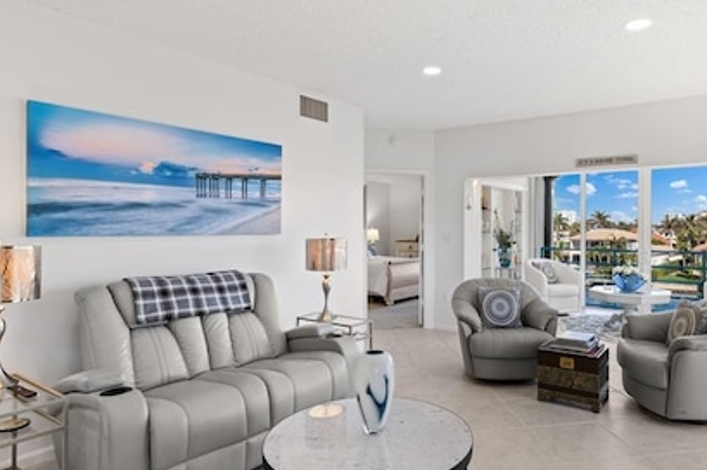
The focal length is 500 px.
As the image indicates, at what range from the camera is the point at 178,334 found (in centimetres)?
323

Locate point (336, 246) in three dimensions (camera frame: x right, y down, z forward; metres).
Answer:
(-0.12, 0.10, 4.28)

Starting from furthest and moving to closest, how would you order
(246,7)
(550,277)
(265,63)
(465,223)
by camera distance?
1. (550,277)
2. (465,223)
3. (265,63)
4. (246,7)

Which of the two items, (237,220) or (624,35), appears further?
(237,220)

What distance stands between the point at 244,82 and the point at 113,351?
2365 mm

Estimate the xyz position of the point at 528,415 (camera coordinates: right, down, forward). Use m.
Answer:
(1.27, 1.30, 3.44)

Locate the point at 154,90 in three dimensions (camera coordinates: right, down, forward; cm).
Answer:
(-136, -101, 373)

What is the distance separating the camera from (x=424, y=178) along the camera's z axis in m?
6.57

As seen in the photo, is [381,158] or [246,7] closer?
[246,7]

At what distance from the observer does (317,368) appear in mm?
3113

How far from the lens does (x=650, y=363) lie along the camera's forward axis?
3225mm

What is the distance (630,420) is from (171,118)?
3.92 m

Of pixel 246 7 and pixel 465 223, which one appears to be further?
pixel 465 223

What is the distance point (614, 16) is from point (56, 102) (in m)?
3.40

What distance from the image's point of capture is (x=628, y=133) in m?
4.91

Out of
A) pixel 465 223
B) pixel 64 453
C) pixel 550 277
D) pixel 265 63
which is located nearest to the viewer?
pixel 64 453

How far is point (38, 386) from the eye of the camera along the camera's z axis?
256cm

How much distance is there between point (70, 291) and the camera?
3308 millimetres

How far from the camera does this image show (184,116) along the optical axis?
12.8 ft

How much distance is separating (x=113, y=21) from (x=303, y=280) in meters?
2.48

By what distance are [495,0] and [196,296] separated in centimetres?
258

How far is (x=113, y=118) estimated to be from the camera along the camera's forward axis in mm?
3493

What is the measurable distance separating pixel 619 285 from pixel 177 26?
215 inches
